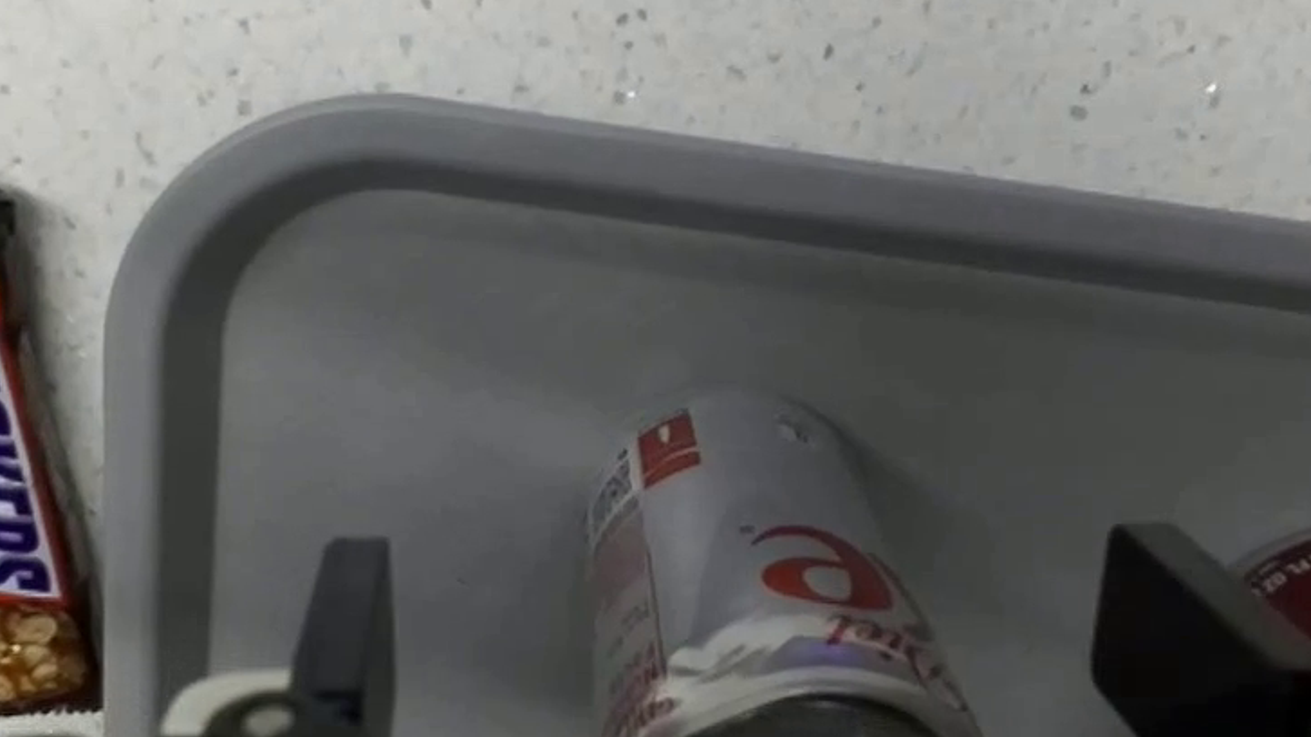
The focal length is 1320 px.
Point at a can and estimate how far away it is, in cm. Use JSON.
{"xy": [786, 725], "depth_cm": 17.9}
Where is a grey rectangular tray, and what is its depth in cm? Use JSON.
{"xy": [434, 277], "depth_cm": 26.5}
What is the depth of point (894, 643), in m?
0.19
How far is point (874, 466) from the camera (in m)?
0.28
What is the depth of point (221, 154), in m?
0.24
